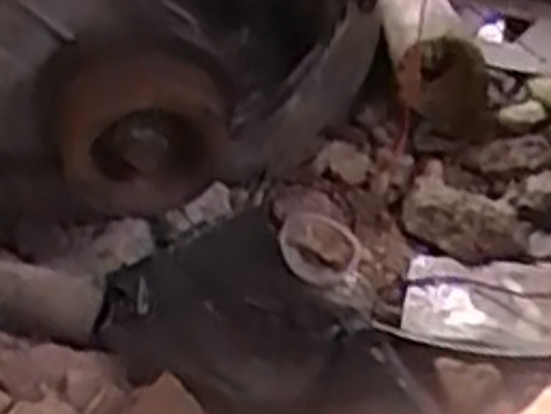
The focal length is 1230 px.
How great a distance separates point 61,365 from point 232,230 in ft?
0.616

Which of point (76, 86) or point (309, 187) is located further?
point (309, 187)

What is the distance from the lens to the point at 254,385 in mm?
920

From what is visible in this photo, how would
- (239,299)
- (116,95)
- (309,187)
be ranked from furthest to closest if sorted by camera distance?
(309,187) → (239,299) → (116,95)

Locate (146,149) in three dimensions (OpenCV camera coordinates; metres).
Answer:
(-0.093, -0.042, 0.897)

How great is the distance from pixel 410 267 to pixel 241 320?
0.507ft

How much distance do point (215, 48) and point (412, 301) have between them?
0.264 metres

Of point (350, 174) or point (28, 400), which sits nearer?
point (28, 400)

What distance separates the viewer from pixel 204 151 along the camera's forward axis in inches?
35.53

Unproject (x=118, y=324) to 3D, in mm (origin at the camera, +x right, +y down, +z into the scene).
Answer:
(-124, 94, 979)

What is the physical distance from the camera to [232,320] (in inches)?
38.16

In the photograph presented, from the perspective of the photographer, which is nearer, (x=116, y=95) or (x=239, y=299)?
(x=116, y=95)

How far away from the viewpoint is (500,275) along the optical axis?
3.288 ft

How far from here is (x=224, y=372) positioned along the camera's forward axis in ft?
3.073

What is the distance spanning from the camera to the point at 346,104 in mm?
1179

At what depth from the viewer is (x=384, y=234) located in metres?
1.065

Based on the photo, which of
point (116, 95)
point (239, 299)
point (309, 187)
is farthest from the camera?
point (309, 187)

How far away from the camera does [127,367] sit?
3.179 ft

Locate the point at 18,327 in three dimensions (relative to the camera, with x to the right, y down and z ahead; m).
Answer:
(-0.208, 0.097, 1.000)

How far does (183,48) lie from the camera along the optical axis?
87.5 cm

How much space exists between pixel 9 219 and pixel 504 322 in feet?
1.473

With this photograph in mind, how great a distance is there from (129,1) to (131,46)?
31mm

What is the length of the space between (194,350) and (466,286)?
8.92 inches
